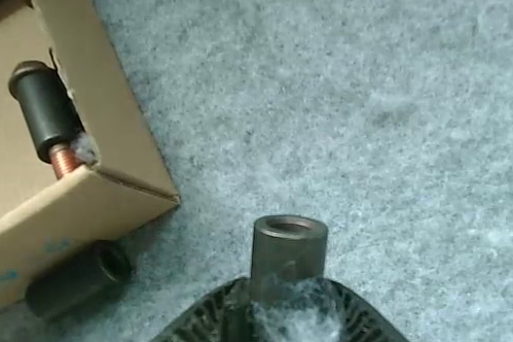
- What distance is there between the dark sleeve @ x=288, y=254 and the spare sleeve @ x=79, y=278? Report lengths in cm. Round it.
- 10 cm
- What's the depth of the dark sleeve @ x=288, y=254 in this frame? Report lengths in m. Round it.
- 0.11 m
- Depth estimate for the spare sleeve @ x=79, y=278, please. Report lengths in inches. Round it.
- 7 in
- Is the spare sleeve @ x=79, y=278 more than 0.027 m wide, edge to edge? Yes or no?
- no
